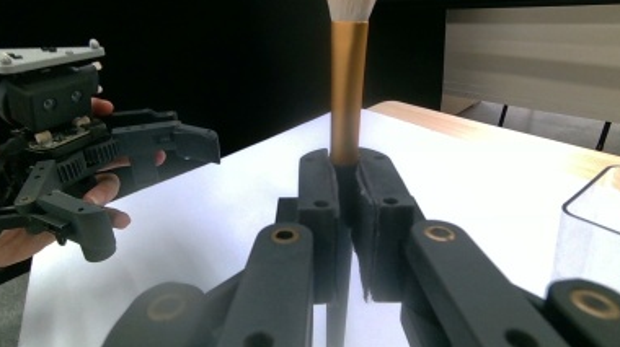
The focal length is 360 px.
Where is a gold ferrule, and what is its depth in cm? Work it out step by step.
Pixel: (348, 31)
Edge pixels: (348, 163), (350, 22)
Span in pixels = sqrt((350 - 348)^2 + (163 - 22)^2) = 141 px
Physical span: about 3.7 cm
Depth = focal length * physical span / span in pixels = 360 * 3.7 / 141 = 9.4 cm
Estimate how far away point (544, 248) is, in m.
0.281
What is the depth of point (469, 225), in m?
0.320
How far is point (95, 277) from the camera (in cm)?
35.3
